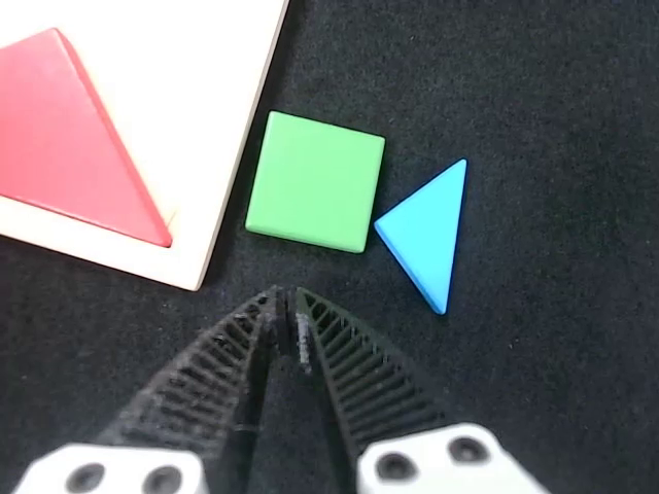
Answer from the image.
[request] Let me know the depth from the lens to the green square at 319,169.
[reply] 14.3cm.
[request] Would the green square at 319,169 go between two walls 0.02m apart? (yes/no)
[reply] No.
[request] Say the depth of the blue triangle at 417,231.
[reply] 14.6cm.
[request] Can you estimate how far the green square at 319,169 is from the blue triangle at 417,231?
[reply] 3.6cm.
